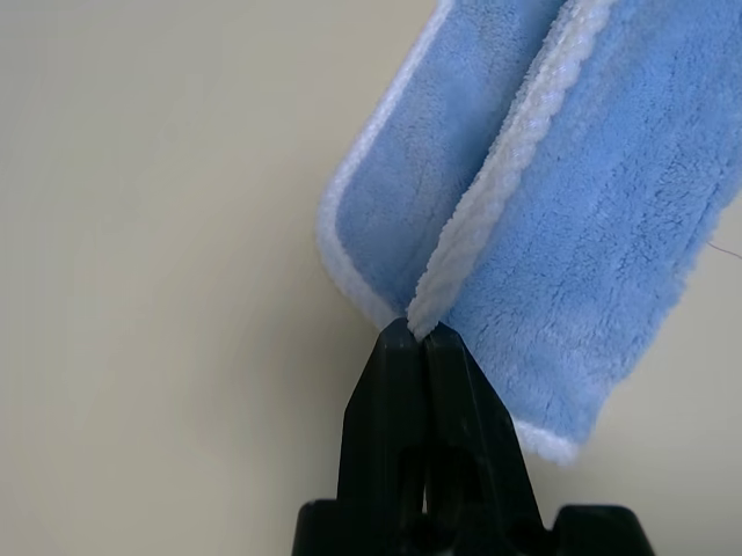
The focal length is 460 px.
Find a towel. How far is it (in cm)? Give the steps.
Position in the image: (511, 232)
Opposite edges: (394, 78), (693, 261)
Apparent span = √((693 − 394)² + (261 − 78)²) = 351 px
True span ≈ 10.9 cm
Distance = focal length × true span ÷ apparent span = 460 × 10.9 ÷ 351 = 14.3 cm
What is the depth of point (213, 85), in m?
0.205
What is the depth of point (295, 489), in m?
0.174
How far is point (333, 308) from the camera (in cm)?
17.8
